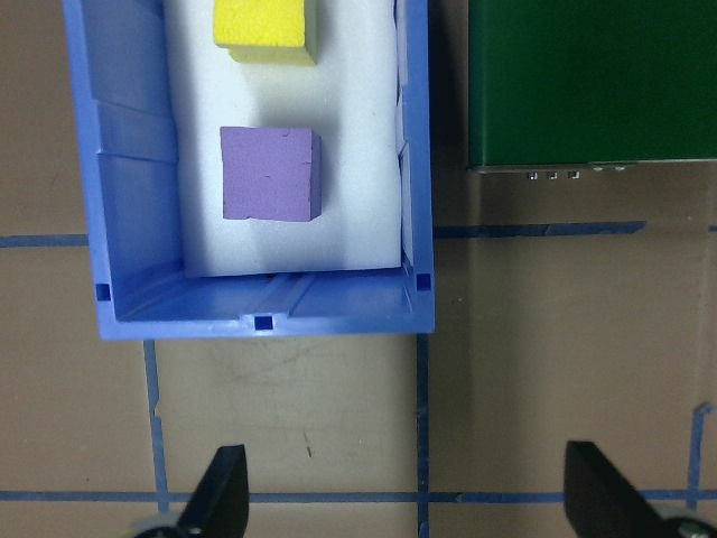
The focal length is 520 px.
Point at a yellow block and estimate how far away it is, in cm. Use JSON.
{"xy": [260, 29], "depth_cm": 29.3}
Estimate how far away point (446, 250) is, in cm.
39.1
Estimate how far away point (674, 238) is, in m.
0.38
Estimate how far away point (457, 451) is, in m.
0.42
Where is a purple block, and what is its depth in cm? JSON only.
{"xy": [270, 172], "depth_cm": 30.4}
